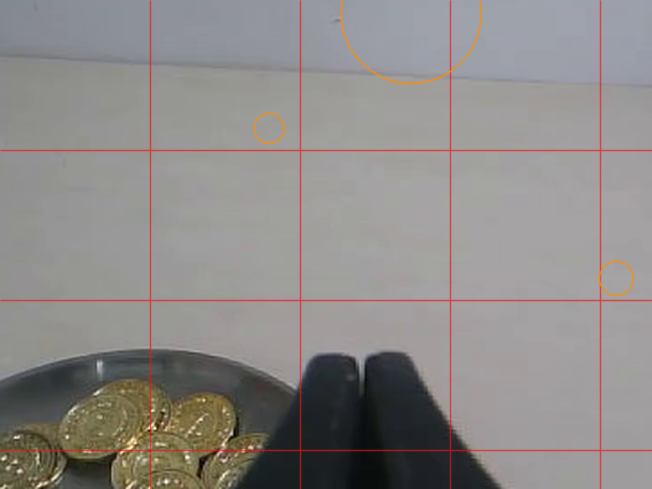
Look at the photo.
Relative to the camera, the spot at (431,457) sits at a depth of 0.090 m.
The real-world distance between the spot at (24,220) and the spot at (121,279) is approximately 0.092 m.
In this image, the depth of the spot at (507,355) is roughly 0.427 m.
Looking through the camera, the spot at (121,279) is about 0.483 m away.
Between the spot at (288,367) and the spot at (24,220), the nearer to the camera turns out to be the spot at (288,367).
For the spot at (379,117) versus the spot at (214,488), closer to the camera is the spot at (214,488).
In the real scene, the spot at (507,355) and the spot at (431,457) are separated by 0.347 m, point to point.
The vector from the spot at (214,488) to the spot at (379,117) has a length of 0.346 m.
